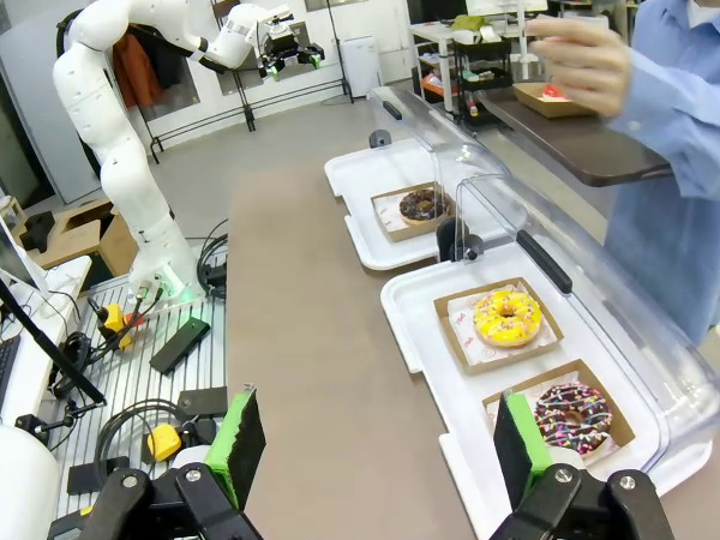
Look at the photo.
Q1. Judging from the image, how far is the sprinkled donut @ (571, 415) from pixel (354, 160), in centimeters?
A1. 78.2

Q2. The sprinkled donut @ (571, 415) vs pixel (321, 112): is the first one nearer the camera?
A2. Yep.

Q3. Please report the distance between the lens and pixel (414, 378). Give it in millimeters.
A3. 558

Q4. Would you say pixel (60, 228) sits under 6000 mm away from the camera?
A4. Yep.

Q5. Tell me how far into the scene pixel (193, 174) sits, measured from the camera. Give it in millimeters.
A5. 3343

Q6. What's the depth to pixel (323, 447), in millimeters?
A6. 504

